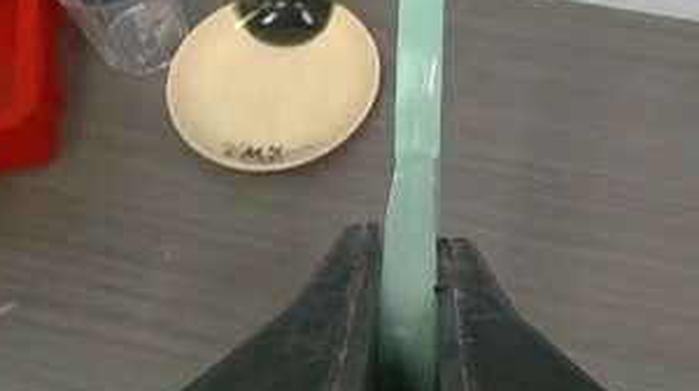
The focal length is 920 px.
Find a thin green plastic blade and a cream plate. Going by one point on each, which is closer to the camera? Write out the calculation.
Thin green plastic blade: at (408, 261), depth ≈ 11.9 cm
Cream plate: at (273, 80), depth ≈ 65.7 cm
Comparison: 11.9 < 65.7
Closer: thin green plastic blade
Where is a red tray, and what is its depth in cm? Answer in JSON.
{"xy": [5, 126], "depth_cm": 55.9}
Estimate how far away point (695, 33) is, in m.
0.665
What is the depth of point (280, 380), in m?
0.084
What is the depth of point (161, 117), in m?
0.650
